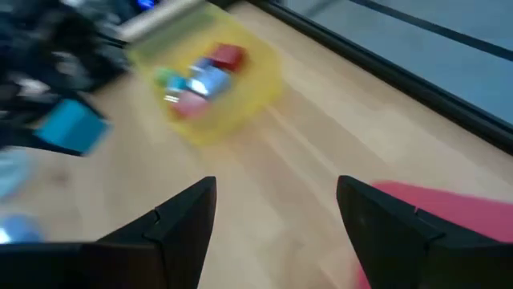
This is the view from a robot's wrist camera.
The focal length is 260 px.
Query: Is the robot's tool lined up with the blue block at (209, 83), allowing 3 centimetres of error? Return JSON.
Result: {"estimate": false}
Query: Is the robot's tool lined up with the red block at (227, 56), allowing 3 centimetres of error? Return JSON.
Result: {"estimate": false}
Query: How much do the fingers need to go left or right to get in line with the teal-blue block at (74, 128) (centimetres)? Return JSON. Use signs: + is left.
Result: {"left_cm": 14.9}
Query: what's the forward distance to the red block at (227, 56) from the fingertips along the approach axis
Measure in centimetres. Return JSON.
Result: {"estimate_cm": 38.5}
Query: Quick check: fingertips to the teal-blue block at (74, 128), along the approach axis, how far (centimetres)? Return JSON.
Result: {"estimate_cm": 9.3}
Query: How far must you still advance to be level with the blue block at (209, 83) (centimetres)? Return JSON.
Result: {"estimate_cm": 33.5}
